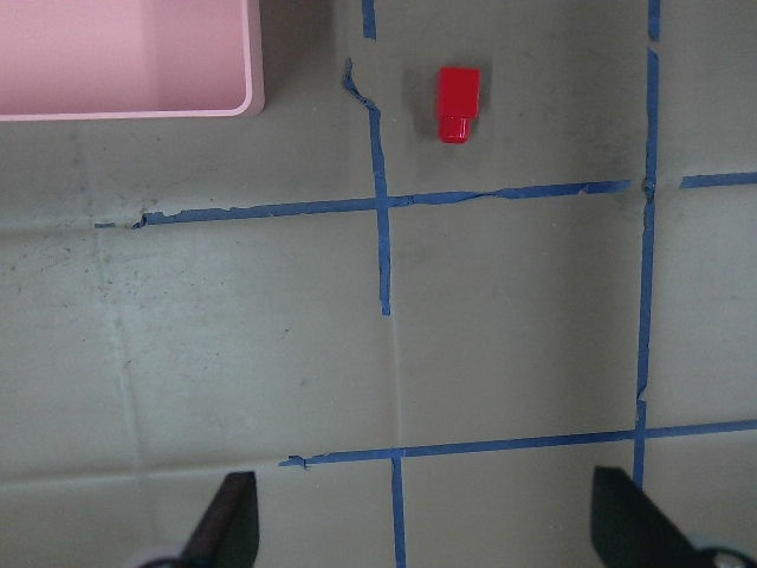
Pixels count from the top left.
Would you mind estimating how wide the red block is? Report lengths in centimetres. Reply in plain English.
Measured across, the red block comes to 3.3 centimeters.
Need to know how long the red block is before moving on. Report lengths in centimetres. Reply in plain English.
The real-world length of the red block comes to approximately 5.9 centimeters.
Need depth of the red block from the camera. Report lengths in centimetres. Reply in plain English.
The distance between the camera and the red block comes out to 43.6 centimeters.
